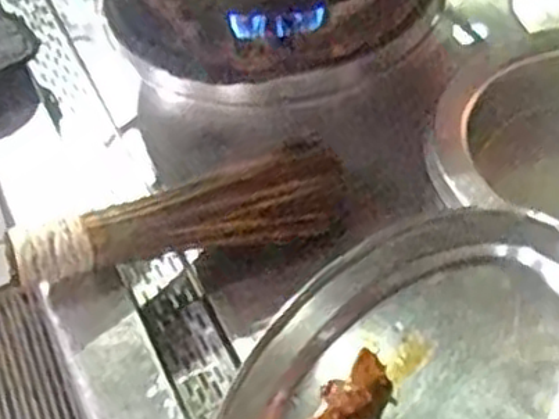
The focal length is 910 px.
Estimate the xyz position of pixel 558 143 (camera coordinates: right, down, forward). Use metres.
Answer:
(0.275, -0.065, 0.883)

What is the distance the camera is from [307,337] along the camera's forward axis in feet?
2.331

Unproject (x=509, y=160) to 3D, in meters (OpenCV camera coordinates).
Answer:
(0.231, -0.049, 0.901)

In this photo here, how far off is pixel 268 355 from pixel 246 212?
0.467ft

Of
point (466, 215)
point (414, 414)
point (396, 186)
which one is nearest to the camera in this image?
point (414, 414)

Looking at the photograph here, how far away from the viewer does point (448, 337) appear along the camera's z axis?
27.76 inches

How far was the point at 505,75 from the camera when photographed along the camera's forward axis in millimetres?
887

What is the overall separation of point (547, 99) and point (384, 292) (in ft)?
0.957

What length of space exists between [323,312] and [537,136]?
0.318 meters

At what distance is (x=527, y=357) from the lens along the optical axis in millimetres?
680

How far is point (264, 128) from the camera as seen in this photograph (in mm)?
962

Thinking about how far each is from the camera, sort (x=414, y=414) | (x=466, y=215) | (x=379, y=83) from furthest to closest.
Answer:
(x=379, y=83), (x=466, y=215), (x=414, y=414)

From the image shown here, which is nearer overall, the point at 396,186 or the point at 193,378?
the point at 193,378

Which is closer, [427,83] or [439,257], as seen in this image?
[439,257]

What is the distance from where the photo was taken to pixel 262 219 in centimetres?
79.8

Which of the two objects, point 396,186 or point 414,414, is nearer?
point 414,414

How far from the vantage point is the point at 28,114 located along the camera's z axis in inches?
36.24

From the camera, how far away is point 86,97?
994 millimetres

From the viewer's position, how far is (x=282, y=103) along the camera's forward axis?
0.955 m

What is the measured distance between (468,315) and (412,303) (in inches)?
1.77

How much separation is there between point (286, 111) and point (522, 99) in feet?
0.798

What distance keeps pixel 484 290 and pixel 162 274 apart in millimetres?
283

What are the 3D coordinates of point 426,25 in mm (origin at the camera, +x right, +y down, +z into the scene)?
(160, -200, 979)
